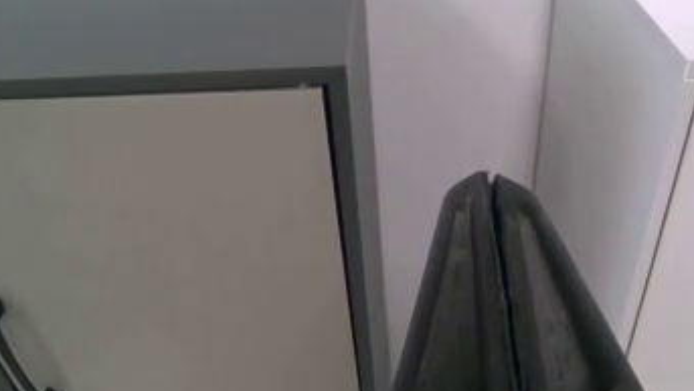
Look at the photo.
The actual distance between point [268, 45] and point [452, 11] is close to 11.2 in.
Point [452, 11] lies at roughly 22.8 in from the camera.
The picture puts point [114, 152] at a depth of 13.7 in.
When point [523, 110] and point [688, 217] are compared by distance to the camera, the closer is point [688, 217].
